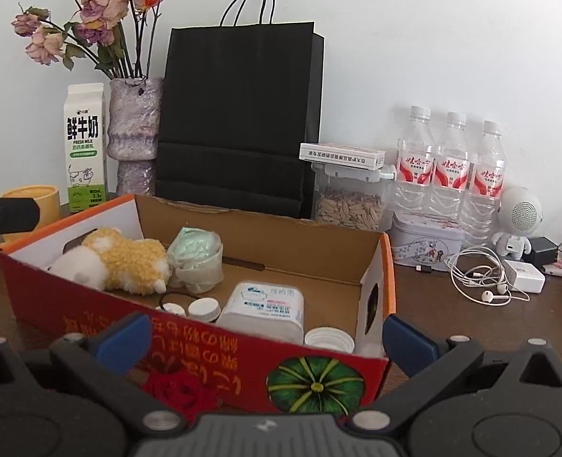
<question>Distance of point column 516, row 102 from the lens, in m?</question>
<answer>0.492m</answer>
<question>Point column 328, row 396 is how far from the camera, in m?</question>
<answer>0.197m</answer>
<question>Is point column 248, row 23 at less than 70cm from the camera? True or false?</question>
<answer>true</answer>
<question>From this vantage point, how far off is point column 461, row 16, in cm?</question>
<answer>47.6cm</answer>
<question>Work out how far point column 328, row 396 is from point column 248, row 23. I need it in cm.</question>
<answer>60.4cm</answer>
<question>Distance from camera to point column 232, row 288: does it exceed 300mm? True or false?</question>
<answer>true</answer>
